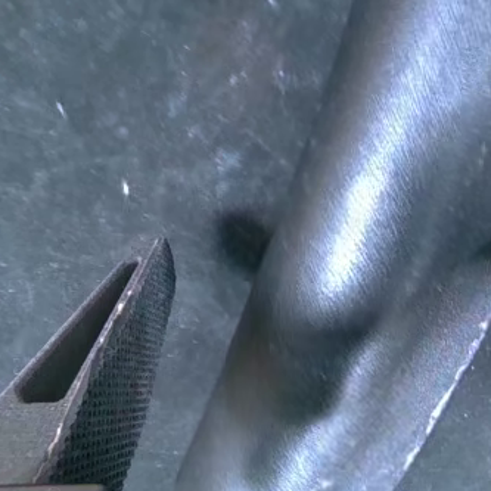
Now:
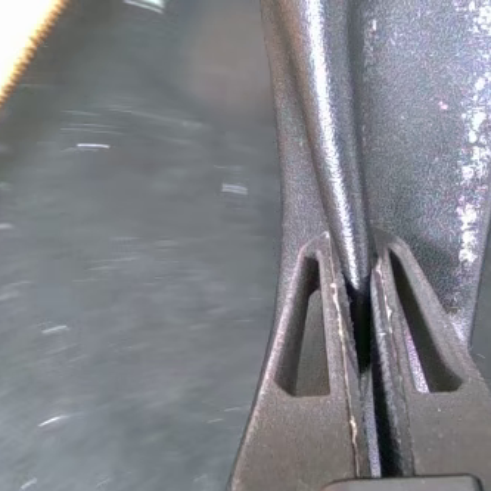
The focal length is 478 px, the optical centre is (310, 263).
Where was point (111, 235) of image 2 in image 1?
out of view
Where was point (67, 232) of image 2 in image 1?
out of view
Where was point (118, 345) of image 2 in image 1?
hidden
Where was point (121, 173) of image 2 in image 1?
out of view
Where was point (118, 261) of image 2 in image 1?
out of view
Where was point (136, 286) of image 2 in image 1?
[29, 322]
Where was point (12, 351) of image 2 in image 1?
out of view
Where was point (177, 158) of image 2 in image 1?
[41, 154]
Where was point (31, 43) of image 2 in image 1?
out of view
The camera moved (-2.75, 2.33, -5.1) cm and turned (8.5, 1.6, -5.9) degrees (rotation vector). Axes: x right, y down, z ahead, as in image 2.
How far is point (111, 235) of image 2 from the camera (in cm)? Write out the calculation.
In image 1: out of view, so can't triangulate
Depth: about 20.1 cm
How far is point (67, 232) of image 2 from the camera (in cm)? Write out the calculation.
In image 1: out of view, so can't triangulate
Depth: about 20.2 cm
